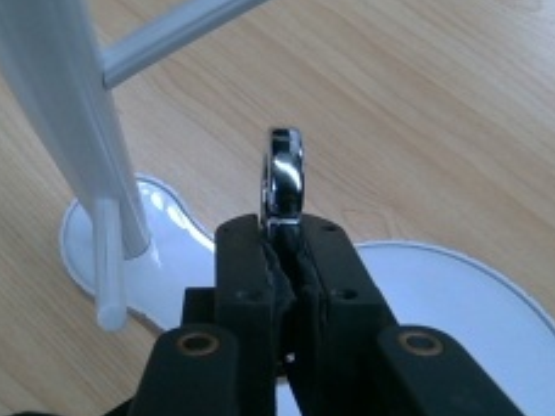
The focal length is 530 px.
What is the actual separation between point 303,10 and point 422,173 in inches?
4.27

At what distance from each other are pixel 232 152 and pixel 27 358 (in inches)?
5.21

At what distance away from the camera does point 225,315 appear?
78 mm

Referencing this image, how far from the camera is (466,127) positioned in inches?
11.03

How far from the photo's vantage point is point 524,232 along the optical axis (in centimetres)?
26.6

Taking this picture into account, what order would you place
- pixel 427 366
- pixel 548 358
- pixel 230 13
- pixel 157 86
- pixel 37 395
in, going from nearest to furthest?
pixel 427 366, pixel 230 13, pixel 37 395, pixel 548 358, pixel 157 86

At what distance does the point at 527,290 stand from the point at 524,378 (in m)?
0.044

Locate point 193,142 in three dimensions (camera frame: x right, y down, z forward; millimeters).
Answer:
(-42, -32, 258)

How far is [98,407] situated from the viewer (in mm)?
213

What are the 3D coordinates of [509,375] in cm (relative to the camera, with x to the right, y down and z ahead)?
(9.8, 7.1, 23.0)

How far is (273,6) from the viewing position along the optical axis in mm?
289

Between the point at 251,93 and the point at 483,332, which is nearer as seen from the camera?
the point at 483,332

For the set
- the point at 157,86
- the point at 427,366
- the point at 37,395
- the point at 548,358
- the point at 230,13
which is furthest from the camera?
the point at 157,86

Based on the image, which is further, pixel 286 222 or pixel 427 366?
pixel 286 222

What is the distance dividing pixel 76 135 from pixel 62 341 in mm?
134

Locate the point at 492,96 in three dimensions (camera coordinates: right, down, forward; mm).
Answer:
(111, -58, 288)

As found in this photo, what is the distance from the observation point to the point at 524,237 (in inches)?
10.44

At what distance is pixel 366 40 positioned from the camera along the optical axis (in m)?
0.290

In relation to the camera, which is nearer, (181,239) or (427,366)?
(427,366)

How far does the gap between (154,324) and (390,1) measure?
0.701ft

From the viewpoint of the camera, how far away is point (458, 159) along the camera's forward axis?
27.4 cm

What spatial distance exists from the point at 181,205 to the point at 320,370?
164 millimetres

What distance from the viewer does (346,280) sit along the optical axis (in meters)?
0.085
